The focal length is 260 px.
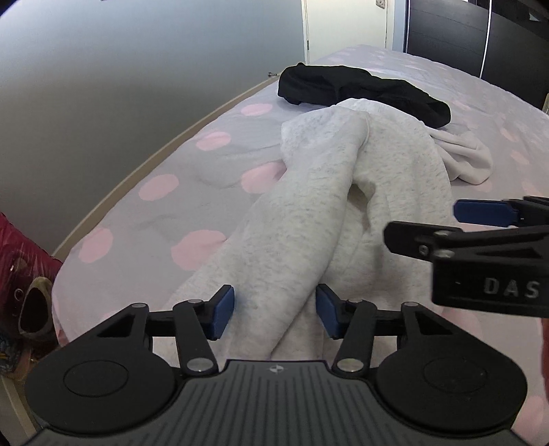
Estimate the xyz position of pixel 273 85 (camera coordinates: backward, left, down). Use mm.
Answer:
(-644, 9, -409)

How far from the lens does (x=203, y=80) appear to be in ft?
4.183

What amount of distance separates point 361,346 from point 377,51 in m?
1.394

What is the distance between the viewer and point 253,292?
0.465 feet

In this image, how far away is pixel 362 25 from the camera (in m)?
1.589

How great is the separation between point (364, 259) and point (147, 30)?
4.421 feet

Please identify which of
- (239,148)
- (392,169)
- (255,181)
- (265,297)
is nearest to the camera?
(265,297)

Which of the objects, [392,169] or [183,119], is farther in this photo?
[183,119]

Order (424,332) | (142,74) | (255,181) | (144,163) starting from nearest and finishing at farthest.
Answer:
(424,332)
(255,181)
(142,74)
(144,163)

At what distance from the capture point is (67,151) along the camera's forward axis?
0.797 metres

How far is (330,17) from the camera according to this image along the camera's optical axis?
1.653 meters

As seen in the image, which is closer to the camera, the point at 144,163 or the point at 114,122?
the point at 114,122

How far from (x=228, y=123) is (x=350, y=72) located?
0.285 m

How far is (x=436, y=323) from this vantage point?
0.079 m

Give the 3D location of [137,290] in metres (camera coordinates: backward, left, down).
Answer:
(-0.283, 0.175, 0.073)

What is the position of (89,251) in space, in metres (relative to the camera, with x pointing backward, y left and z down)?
(-0.331, 0.297, 0.032)

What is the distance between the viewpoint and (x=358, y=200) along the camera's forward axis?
18.1 cm

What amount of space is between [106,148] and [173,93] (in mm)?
461

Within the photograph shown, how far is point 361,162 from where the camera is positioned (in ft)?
0.655

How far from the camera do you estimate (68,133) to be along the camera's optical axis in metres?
0.768

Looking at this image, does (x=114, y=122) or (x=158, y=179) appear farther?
(x=114, y=122)

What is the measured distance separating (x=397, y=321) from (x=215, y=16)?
1664 mm

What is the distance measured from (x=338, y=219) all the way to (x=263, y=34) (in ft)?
6.300
